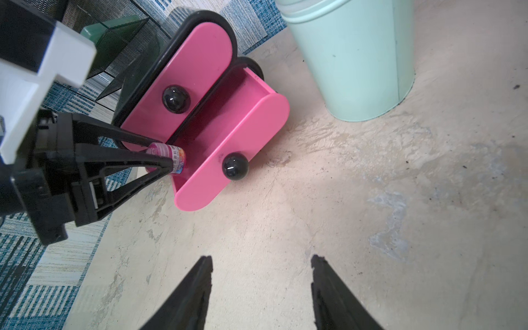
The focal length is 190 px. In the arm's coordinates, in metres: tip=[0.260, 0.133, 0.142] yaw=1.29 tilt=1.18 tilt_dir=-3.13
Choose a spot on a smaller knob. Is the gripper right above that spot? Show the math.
Smaller knob: pixel (175, 98)
Spot straight below the gripper: (338, 287)
Error right in the image: about -0.094 m
Error up in the image: about 0.162 m
Image right, in the arm's axes = (cos(yaw), sin(yaw)) = (cos(1.29), sin(1.29)) = (0.277, 0.961)
Image up, in the arm's axes = (-sin(yaw), cos(yaw)) = (-0.961, 0.277)
Move = error right * image right + error up * image up = -0.094 * (0.277, 0.961) + 0.162 * (-0.961, 0.277) = (-0.182, -0.045) m
Target = tip + move = (0.260, 0.133) + (-0.182, -0.045) = (0.078, 0.088) m
Length of the move = sqrt((-0.182)^2 + (-0.045)^2) = 0.187 m
Lined up (within 0.02 m)? 0.187 >= 0.02, so no
